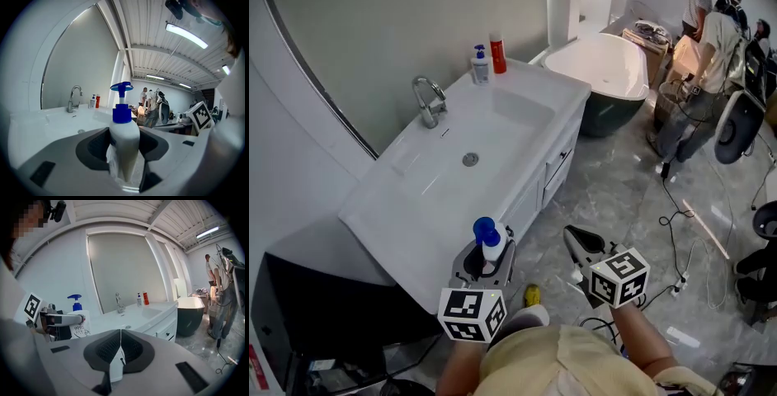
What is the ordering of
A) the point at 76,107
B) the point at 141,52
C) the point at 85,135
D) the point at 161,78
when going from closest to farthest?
the point at 85,135
the point at 76,107
the point at 141,52
the point at 161,78

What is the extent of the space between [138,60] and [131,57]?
629mm

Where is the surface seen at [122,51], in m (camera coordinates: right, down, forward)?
(0.000, -1.615, 1.677)

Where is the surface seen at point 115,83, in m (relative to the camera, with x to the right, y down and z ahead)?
(-0.200, -0.448, 1.735)

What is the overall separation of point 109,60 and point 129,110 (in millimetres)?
1607

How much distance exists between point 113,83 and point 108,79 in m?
0.217

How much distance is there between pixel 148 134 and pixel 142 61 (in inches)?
132.42

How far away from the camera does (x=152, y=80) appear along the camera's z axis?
12.764 ft

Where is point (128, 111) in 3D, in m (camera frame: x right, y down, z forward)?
(0.010, 0.024, 0.099)

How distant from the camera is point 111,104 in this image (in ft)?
5.829

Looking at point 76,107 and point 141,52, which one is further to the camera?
point 141,52

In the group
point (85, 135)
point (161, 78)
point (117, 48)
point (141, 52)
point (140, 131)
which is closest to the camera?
point (85, 135)

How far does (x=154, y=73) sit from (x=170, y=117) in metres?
3.250

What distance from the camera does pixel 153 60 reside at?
2237mm

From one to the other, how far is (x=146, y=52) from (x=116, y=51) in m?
1.293

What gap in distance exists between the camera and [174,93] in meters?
3.511

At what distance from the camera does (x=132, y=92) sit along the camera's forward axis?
4.245 m

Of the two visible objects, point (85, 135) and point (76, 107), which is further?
point (76, 107)

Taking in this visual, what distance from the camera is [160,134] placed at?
0.212 feet

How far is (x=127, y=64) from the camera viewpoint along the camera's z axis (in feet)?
8.730

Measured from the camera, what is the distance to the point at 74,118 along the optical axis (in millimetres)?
411

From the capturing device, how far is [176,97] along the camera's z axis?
345.9 centimetres

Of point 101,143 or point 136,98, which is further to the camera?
point 136,98
